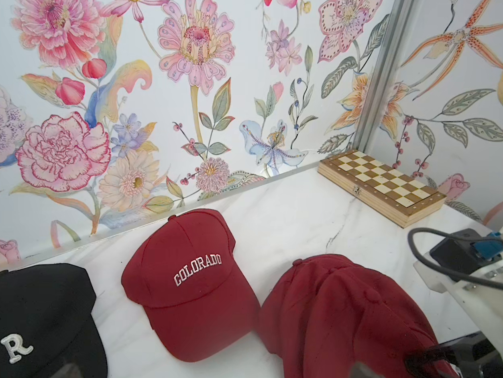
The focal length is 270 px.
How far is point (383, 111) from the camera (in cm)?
72.3
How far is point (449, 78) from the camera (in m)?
0.579
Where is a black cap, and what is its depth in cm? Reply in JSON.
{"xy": [22, 327], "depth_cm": 32.8}
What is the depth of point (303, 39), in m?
0.571
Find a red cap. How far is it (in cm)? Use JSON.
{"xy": [188, 284], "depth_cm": 38.5}
